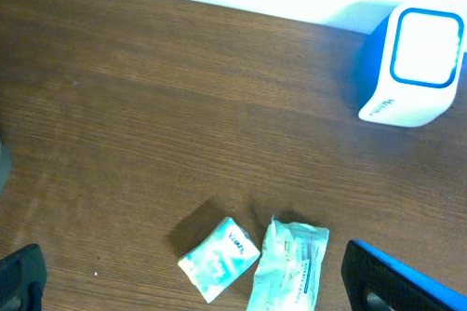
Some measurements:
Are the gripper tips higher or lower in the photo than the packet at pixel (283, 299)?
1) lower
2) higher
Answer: 2
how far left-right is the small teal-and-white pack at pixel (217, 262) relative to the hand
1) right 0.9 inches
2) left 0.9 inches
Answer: 1
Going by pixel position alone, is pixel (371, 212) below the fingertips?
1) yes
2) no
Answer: 2
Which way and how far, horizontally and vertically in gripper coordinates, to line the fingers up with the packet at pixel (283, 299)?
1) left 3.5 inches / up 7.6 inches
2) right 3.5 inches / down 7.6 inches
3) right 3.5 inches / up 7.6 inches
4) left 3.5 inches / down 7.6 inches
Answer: 2
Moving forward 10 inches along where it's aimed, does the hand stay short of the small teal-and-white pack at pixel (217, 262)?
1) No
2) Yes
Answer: 1
